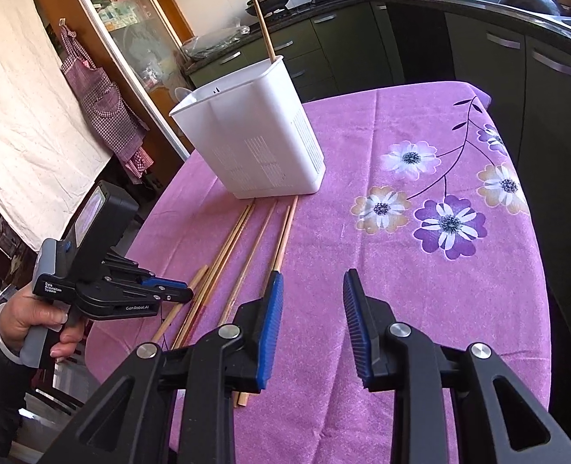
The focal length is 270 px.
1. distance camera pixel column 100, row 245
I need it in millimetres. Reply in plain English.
The distance from the camera to pixel column 100, row 245 is 185 millimetres.
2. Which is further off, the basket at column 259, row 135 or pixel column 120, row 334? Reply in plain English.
Between the basket at column 259, row 135 and pixel column 120, row 334, the one lying at greater depth is pixel column 120, row 334.
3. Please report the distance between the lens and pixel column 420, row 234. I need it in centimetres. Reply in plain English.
In this image, the depth of pixel column 420, row 234 is roughly 23.2 centimetres.
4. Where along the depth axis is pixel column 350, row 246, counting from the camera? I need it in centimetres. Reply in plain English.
The z-distance from the camera to pixel column 350, row 246 is 26.1 centimetres.
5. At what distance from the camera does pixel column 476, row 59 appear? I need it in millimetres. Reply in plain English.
The distance from the camera to pixel column 476, row 59 is 566 millimetres.
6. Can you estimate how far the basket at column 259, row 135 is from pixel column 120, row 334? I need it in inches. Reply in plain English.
The real-world distance between pixel column 120, row 334 and the basket at column 259, row 135 is approximately 13.4 inches.
